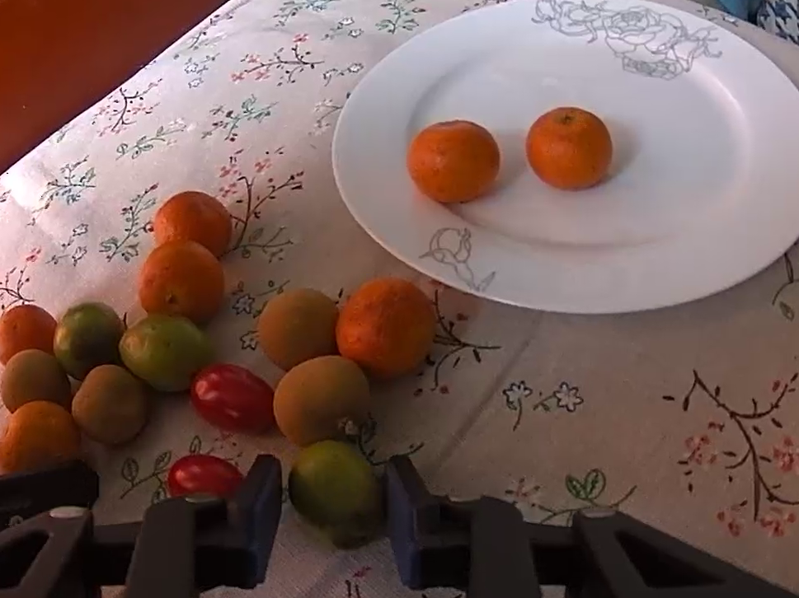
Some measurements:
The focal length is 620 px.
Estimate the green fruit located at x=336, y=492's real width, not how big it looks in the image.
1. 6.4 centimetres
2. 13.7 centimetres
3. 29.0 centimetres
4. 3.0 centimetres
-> 4
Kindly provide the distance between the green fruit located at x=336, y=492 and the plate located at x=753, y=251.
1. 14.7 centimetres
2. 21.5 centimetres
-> 1
